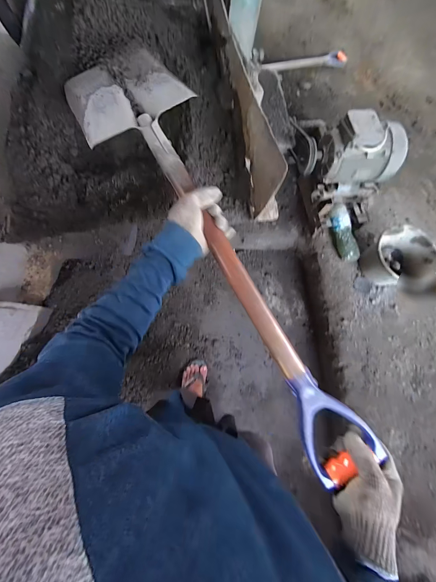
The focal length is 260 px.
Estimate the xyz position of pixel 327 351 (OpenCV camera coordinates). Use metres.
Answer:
(0.478, 0.254, 1.221)

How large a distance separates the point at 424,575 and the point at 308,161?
1444mm

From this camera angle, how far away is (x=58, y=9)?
717 millimetres

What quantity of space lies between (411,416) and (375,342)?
0.29 meters

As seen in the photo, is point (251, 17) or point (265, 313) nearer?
point (265, 313)

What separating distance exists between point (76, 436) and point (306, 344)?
1302 mm

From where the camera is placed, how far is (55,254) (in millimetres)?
1159

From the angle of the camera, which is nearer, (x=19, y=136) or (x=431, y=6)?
(x=19, y=136)

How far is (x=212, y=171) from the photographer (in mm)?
603

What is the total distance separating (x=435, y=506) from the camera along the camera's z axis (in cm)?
104.3

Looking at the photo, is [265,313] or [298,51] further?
[298,51]

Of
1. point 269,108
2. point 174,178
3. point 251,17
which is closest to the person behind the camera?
point 174,178

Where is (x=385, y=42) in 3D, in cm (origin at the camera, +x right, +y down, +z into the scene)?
(100.7, -151.3, 149.6)

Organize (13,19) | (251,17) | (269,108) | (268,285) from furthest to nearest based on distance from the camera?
(268,285) > (269,108) > (13,19) > (251,17)

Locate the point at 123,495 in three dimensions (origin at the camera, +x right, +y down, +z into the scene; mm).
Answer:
(-61, 128, 178)

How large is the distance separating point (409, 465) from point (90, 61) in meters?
1.66

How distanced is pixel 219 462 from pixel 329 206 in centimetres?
112.3

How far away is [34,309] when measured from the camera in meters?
1.00

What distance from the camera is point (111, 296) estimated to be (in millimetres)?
412

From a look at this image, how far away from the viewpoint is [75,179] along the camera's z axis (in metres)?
0.55

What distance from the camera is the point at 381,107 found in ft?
4.92

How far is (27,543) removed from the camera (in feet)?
0.45

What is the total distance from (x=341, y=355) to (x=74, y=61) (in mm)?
1359
